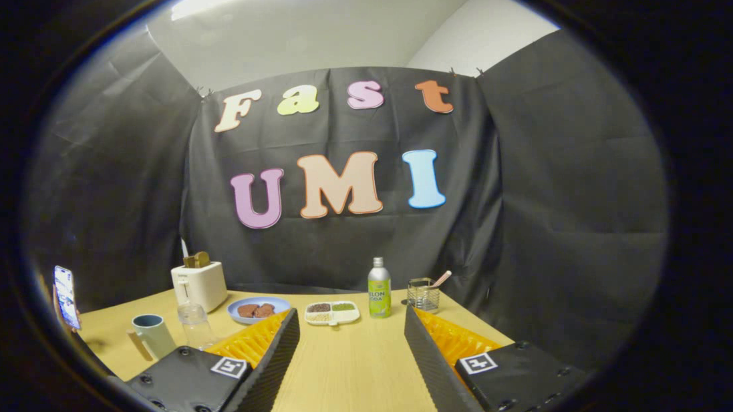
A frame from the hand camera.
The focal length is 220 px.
how far is it the point at (x=230, y=159) to the point at (x=257, y=139)
(Unit: centimetres) 20 cm.
When you look at this photo, can you tell me which of the two, the point at (x=219, y=204) or the point at (x=373, y=374), is positioned farther away from the camera that took it? The point at (x=219, y=204).
How far away does the point at (x=260, y=359) sit from the point where this was shot in centimetres? 7 cm.
The point at (x=478, y=187) or the point at (x=313, y=107): which one is farther away from the camera? The point at (x=313, y=107).
The point at (x=219, y=204) from the point at (x=313, y=107), distance in centimetres? 79 cm.
Does the point at (x=257, y=139) fall at a range of less than 50 cm from the camera? No.
